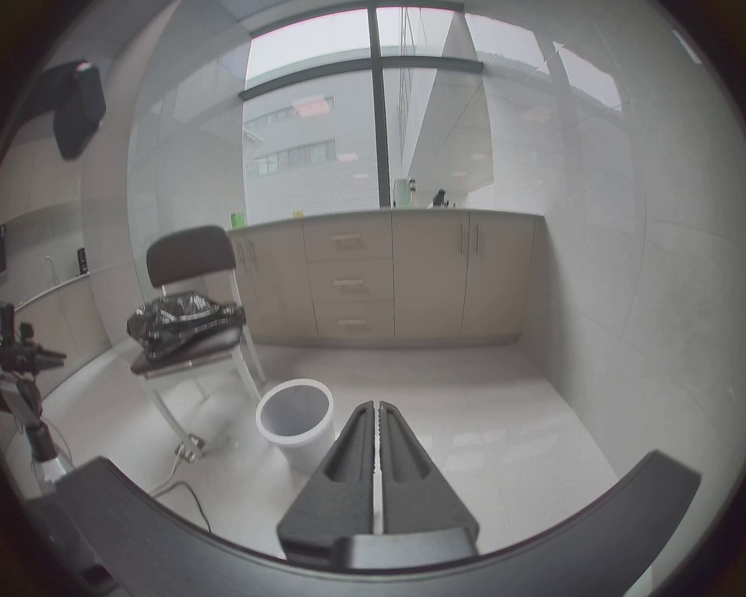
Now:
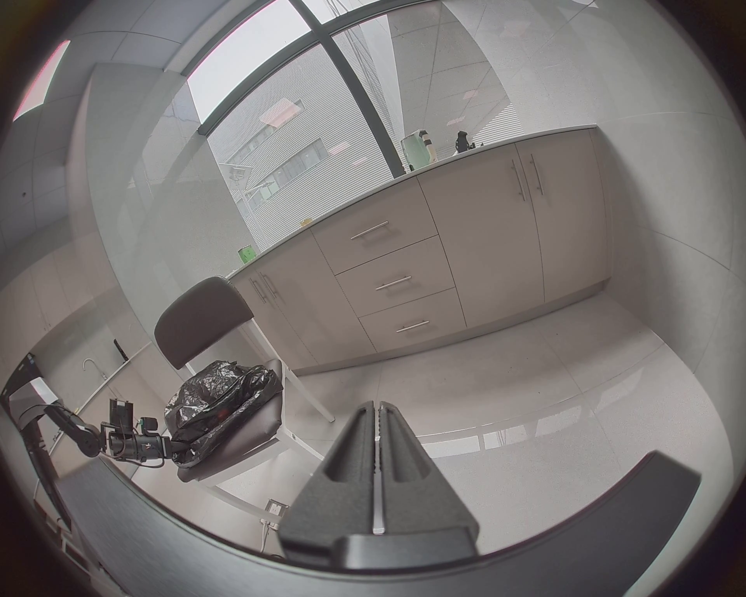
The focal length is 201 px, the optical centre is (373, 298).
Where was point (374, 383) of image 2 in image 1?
[308, 363]
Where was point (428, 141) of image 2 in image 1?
[413, 189]
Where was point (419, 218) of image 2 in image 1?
[383, 242]
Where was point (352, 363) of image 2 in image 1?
[293, 342]
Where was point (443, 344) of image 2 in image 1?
[373, 346]
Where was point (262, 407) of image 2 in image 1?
[227, 329]
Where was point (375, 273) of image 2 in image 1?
[337, 271]
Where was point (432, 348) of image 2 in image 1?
[363, 347]
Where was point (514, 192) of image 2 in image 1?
[456, 246]
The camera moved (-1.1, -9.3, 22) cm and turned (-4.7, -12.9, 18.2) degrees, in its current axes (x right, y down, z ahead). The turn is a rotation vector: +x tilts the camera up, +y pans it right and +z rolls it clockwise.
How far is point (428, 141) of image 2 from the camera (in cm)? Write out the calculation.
Same point in image 1: (413, 189)
Lens distortion: too large to triangulate
Depth ≈ 78.0 cm
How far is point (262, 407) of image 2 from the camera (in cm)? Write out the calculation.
Same point in image 1: (227, 329)
Lens distortion: too large to triangulate
Depth ≈ 41.7 cm
